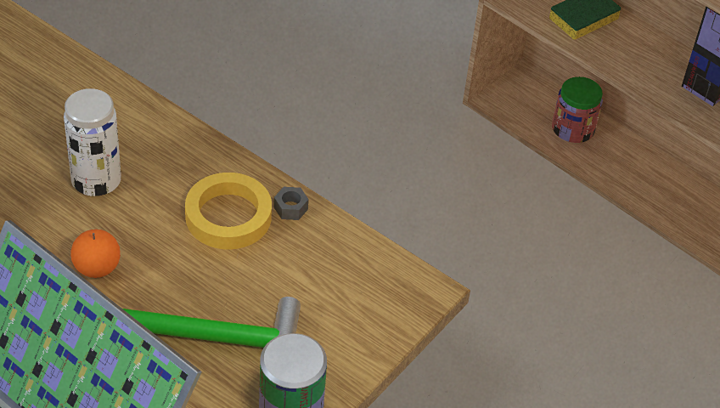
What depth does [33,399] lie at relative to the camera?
5.587 ft

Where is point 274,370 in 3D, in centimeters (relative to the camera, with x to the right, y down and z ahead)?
(-9.3, 18.2, 166.0)

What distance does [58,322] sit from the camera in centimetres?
167.6

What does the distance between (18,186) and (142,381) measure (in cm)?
45.0

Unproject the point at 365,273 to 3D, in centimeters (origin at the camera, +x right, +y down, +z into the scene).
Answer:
(0.7, 8.7, 190.1)

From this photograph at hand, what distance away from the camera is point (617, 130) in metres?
3.057

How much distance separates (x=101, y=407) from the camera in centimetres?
165.3

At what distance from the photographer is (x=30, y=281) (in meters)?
1.692

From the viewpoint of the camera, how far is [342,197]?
2905 mm

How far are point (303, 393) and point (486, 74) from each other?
1.527 m

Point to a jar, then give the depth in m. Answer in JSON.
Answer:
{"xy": [92, 142], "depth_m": 1.876}

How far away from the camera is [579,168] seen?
9.776ft

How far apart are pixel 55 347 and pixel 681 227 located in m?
1.545

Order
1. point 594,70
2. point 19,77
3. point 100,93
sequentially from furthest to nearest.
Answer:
point 594,70 → point 19,77 → point 100,93

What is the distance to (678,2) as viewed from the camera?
2.786 metres

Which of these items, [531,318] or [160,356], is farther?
[531,318]

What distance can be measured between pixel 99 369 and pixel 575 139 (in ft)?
5.137

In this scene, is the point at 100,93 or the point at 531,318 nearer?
the point at 100,93
